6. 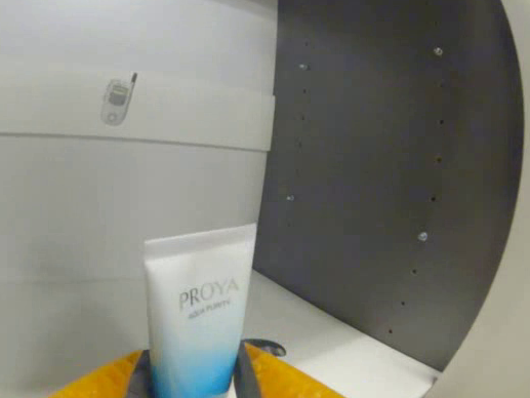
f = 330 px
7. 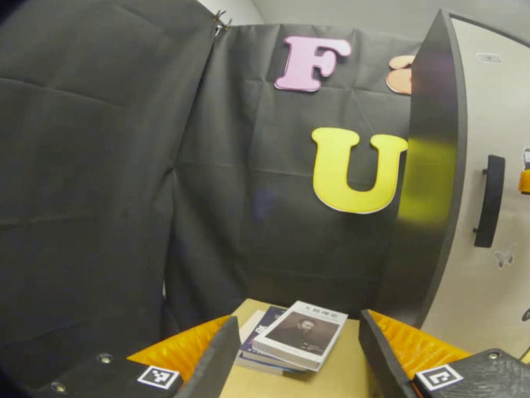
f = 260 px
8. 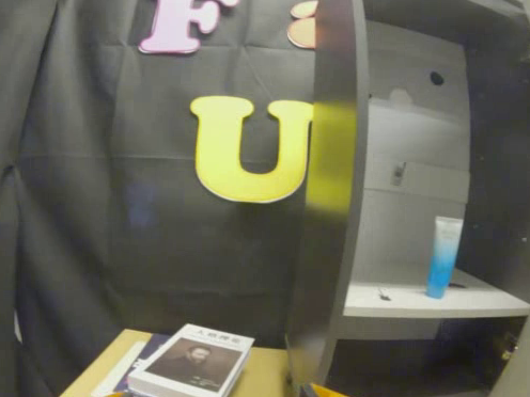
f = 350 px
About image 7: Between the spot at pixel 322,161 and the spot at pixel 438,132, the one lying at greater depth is the spot at pixel 322,161.
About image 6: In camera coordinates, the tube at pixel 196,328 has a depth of 9.8 centimeters.
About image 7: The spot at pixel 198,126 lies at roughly 95.4 centimeters from the camera.
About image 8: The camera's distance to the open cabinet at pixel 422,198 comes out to 70.1 centimeters.
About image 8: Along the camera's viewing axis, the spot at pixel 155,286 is 92.2 centimeters out.
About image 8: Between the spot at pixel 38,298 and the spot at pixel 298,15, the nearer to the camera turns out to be the spot at pixel 38,298.
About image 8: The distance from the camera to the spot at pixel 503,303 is 45.3 centimeters.
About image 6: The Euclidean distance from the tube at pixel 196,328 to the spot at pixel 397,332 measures 21.7 centimeters.
